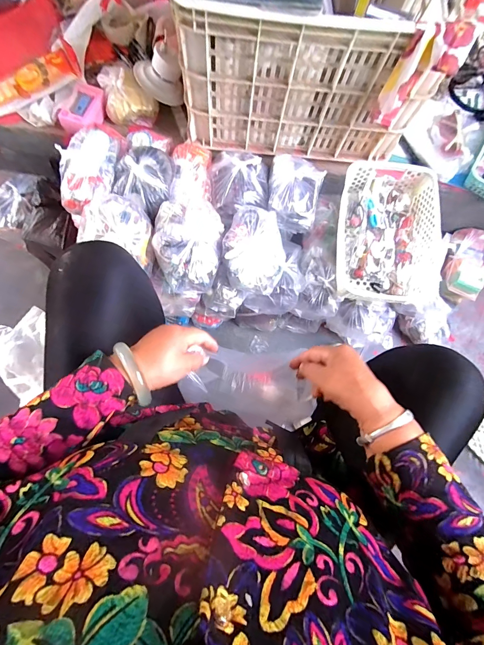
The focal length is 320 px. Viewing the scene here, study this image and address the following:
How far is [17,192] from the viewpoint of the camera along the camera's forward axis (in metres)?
0.807

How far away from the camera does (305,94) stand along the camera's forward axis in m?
0.615

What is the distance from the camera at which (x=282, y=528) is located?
0.692 ft

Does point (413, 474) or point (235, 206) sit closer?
point (413, 474)

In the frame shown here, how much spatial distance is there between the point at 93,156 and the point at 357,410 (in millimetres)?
677

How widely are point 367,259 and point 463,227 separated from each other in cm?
45.2

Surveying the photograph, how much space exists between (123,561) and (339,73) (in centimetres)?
72.5

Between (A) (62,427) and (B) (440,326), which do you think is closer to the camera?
(A) (62,427)

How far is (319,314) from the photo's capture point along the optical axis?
2.523 feet

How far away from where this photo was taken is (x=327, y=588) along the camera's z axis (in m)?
0.182

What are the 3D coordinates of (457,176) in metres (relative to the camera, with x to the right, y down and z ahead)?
(0.540, -0.365, 0.804)

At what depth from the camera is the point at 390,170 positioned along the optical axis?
0.713 m

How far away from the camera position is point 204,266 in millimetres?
636

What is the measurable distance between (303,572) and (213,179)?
0.714 m

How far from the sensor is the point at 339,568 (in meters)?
0.197

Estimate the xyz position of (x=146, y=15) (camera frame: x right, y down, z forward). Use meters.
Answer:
(-0.246, -0.791, 0.827)

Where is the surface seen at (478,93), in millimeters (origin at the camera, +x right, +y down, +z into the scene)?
(649, -630, 881)

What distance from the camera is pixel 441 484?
297 millimetres

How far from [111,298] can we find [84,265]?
0.055 meters

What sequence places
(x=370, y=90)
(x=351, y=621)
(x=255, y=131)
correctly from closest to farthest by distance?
(x=351, y=621) < (x=370, y=90) < (x=255, y=131)

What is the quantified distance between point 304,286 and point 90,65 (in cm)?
74.8

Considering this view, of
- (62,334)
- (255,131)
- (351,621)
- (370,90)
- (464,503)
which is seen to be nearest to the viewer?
(351,621)

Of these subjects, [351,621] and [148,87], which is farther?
[148,87]
